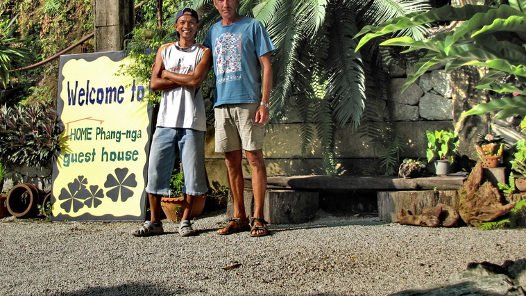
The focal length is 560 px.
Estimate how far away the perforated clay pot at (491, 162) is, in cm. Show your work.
Opposite edges: (481, 161), (502, 161)
Actual size ≈ 16.3 cm
Size in pixels = 502 - 481 = 21 px
Depth = focal length · actual size / size in pixels = 560 · 16.3 / 21 = 434.7 cm
